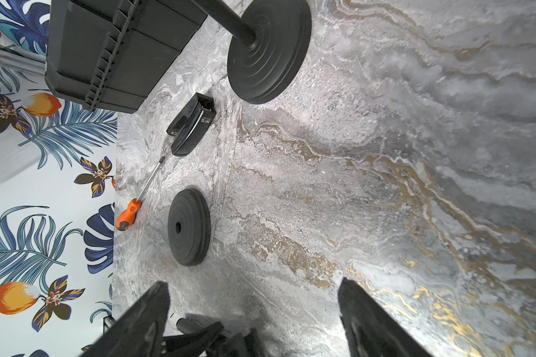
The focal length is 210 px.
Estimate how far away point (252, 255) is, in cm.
24.3
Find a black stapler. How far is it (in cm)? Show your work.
Position in the image: (190, 124)
Opposite edges: (171, 148), (212, 98)
Apparent size = √((212 − 171)² + (148 − 98)²) = 65 px
True size ≈ 10.1 cm
Depth = focal length × true size ÷ apparent size = 210 × 10.1 ÷ 65 = 32.6 cm
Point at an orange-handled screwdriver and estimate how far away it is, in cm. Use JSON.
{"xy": [128, 215], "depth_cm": 51.8}
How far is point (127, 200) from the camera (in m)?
0.596
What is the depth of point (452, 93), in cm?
13.2
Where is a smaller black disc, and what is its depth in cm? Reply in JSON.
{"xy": [190, 213], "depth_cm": 31.5}
